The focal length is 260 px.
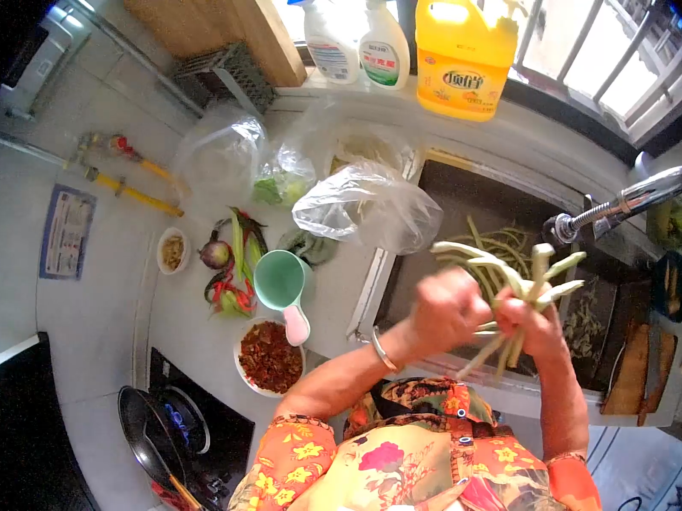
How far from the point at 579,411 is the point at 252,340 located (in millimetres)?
593

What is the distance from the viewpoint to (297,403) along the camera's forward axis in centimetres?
28.4

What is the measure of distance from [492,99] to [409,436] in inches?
19.00

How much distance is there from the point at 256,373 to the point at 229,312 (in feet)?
0.50

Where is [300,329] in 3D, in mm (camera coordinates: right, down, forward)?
(-62, 110, 383)

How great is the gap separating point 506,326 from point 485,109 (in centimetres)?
35.1

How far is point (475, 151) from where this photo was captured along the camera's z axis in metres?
0.47

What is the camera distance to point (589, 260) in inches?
19.25

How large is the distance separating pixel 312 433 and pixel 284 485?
0.287 feet

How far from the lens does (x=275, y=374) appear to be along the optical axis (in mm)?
495

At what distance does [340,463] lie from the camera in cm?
19.5

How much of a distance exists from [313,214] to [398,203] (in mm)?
128

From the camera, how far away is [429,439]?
0.703 feet

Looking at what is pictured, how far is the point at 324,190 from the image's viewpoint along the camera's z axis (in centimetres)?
32.9

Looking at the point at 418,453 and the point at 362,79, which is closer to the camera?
the point at 418,453

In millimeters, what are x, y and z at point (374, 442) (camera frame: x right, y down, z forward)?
(30, 184, 211)

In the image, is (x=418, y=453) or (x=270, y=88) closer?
(x=418, y=453)

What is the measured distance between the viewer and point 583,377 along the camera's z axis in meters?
0.43

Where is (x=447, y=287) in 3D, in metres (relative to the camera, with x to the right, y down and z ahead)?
(0.101, 0.030, 0.236)

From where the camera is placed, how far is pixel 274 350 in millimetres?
498
